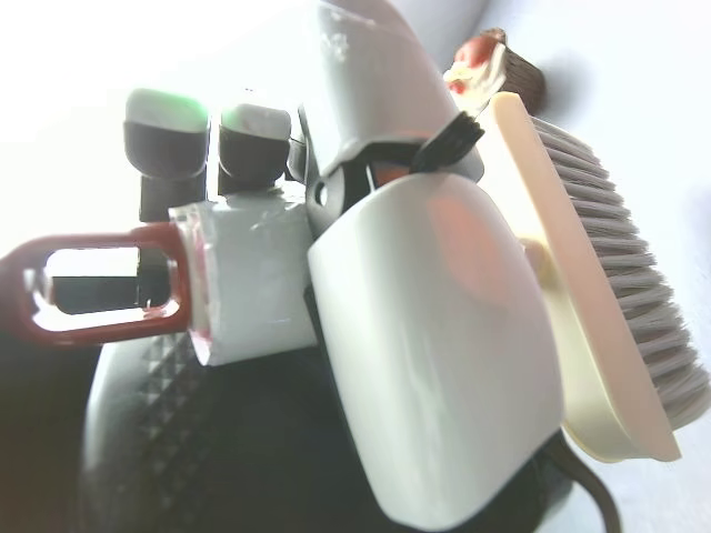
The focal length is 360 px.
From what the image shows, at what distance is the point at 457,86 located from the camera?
259 millimetres

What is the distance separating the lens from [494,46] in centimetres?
24.3

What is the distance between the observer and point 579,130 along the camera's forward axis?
0.258 metres
